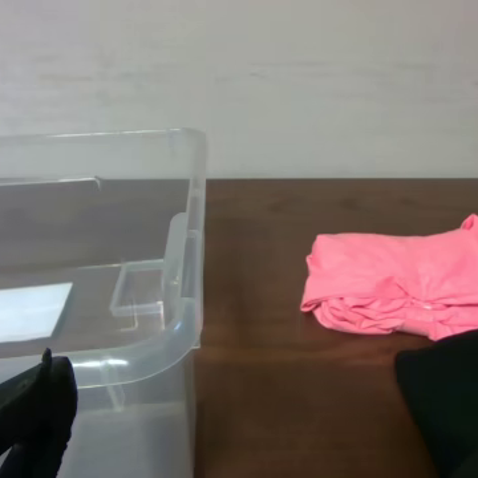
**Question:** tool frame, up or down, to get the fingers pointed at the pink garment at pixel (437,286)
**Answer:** In gripper coordinates, the vertical direction toward the pink garment at pixel (437,286) is down.

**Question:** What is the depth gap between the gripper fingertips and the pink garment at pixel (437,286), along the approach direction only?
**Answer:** The approach depth from the fingertips to the pink garment at pixel (437,286) is about 22.9cm.

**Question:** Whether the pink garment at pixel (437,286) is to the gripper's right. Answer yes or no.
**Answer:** Yes

